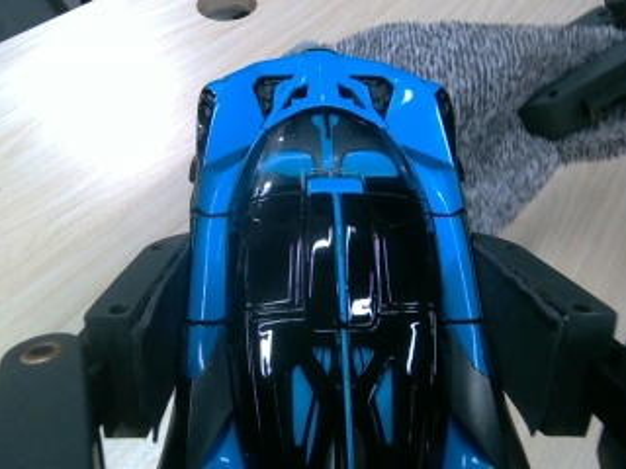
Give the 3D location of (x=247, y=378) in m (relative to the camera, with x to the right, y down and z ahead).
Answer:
(-0.011, 0.025, 0.073)

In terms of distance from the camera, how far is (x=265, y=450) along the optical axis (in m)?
0.070

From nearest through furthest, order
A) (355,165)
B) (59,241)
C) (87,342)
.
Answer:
(87,342) < (355,165) < (59,241)

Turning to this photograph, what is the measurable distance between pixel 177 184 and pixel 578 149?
7.60 inches

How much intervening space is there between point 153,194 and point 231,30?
16.3cm

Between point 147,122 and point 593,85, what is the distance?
23.4 cm

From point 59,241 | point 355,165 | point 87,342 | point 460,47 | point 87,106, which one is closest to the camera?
point 87,342

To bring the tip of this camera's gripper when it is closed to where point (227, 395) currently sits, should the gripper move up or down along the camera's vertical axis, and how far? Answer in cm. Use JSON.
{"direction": "down", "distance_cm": 2.1}

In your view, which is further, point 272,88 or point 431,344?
point 272,88

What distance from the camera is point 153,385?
0.069 m

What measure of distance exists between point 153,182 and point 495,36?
18.4 centimetres

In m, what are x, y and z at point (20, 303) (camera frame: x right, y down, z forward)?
(-0.142, 0.034, 0.196)

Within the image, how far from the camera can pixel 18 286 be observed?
0.660 feet

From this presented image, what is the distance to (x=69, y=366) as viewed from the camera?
0.059 m

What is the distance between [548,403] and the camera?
0.221ft

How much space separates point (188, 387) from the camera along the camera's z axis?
75mm

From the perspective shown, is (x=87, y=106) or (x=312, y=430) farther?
(x=87, y=106)

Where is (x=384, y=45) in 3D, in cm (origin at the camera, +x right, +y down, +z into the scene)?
(2.5, -6.7, 15.3)

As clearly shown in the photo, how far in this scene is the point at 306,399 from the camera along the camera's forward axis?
0.235 ft

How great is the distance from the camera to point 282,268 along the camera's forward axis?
0.078m

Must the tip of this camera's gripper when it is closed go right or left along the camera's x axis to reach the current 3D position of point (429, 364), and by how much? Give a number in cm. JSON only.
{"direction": "right", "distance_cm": 1.8}

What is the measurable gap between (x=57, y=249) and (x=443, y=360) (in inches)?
8.19

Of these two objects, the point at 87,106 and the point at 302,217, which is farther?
the point at 87,106

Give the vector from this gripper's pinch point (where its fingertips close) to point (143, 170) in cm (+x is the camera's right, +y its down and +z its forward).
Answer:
(-10.3, -4.5, 13.1)

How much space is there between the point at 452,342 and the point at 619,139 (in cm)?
13.0

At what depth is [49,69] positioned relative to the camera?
28.7cm

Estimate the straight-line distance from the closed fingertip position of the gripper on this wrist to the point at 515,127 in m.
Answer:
0.095
